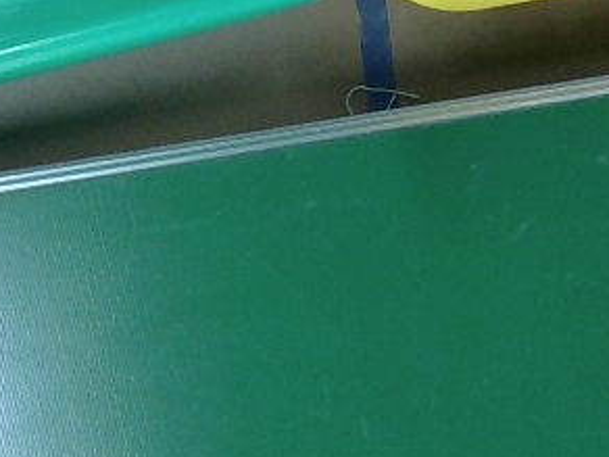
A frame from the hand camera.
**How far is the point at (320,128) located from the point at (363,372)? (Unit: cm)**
7.1

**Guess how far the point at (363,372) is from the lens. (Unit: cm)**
27.7

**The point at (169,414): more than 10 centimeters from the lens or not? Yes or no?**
yes

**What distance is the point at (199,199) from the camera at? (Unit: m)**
0.261

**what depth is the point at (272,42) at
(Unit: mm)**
318

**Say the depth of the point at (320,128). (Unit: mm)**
266

